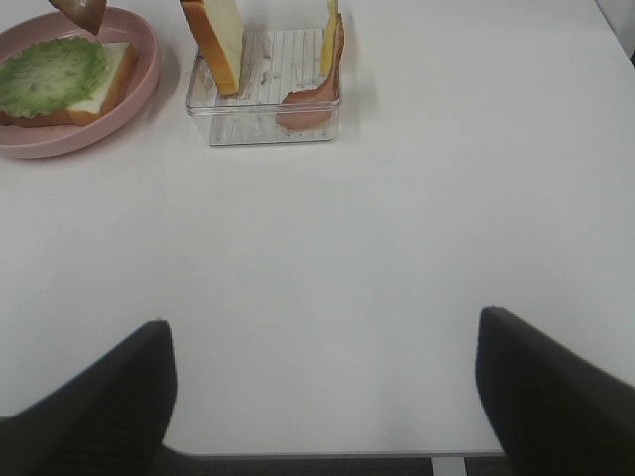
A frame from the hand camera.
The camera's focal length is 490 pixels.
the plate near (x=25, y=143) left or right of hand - Left
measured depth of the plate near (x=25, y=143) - 18 in
